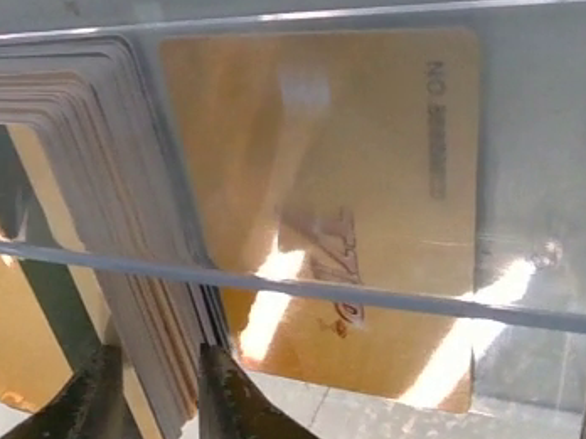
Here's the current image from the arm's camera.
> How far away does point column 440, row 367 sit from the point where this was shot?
15.9 centimetres.
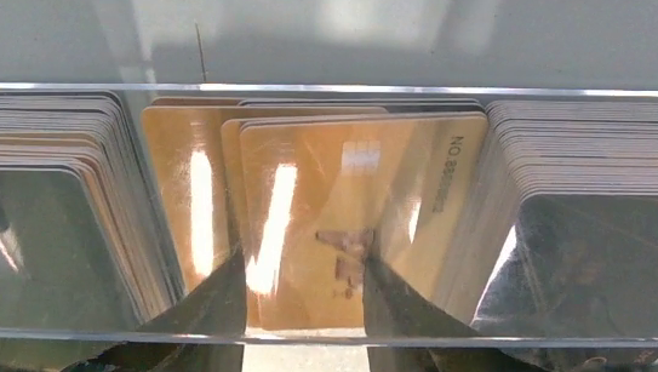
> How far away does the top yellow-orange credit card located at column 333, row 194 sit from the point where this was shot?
12.4 centimetres.
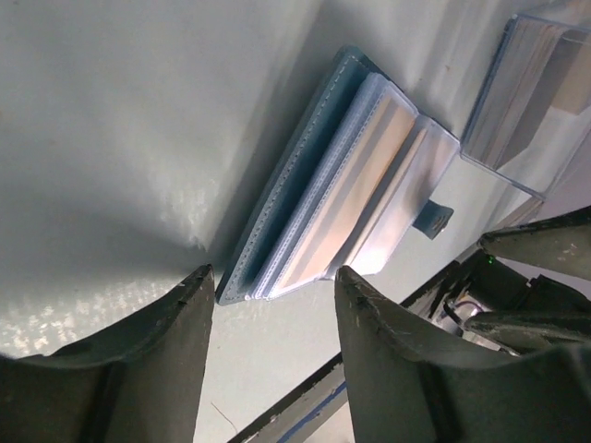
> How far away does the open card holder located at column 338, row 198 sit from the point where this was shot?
16.8 centimetres.
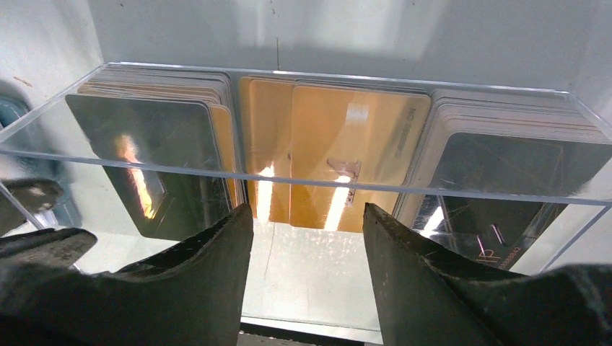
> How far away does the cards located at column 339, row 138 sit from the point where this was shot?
13.5 centimetres.
